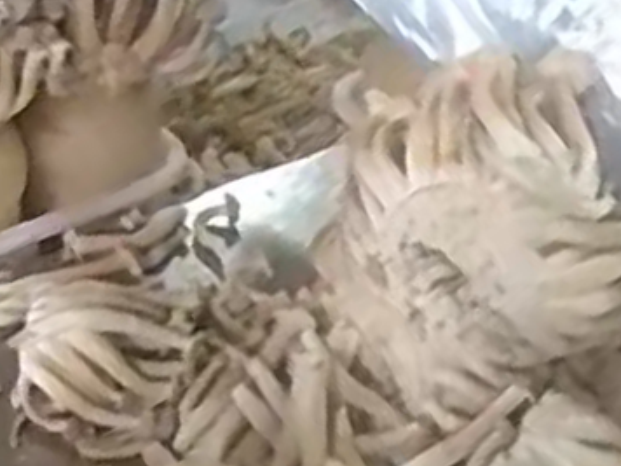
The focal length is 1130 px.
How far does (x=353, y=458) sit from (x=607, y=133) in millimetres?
276

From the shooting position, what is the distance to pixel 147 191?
1.002 m

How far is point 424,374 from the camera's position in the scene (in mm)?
813

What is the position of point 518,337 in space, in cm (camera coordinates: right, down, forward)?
(13.5, 6.8, 76.3)

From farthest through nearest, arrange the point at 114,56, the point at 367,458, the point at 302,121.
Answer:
the point at 302,121 → the point at 114,56 → the point at 367,458

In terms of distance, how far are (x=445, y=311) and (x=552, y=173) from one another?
132mm

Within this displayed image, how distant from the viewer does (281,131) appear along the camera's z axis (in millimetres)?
1405

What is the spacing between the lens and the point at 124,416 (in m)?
0.827

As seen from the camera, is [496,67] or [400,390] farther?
[400,390]

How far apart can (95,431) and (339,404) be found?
0.180m

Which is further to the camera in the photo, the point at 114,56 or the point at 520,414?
the point at 114,56

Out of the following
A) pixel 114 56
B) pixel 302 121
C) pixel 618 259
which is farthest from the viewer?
pixel 302 121

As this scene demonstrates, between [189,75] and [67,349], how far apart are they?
0.301 metres

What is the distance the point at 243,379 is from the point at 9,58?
297 mm

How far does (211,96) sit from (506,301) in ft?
2.547

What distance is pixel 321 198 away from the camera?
3.668 ft

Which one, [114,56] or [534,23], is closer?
[534,23]

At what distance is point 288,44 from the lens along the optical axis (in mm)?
1564

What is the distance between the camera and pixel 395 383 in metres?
0.842

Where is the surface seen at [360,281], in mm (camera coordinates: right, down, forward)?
(36, 36, 840)

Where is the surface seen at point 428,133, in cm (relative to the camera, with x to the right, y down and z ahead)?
(7.9, -6.8, 77.7)

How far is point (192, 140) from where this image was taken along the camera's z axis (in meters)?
1.395

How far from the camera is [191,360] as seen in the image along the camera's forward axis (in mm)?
831
